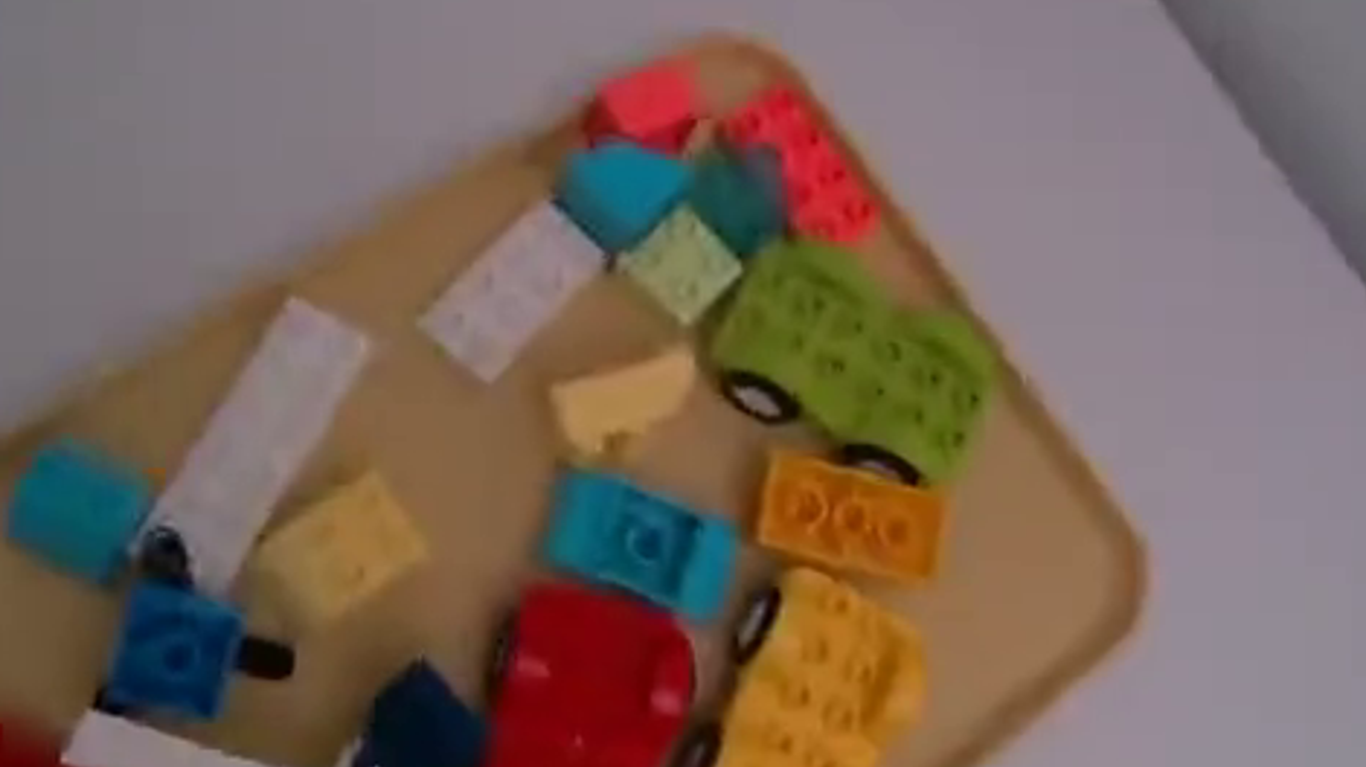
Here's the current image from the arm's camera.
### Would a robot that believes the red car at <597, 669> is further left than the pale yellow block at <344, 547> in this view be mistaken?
yes

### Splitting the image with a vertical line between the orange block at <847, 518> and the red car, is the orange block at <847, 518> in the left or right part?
right

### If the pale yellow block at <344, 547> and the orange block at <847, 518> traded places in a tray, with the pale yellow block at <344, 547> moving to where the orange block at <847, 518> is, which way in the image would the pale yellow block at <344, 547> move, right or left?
right

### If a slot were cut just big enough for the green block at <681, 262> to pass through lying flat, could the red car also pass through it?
no

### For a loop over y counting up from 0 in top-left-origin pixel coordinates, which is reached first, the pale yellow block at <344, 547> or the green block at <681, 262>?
the green block

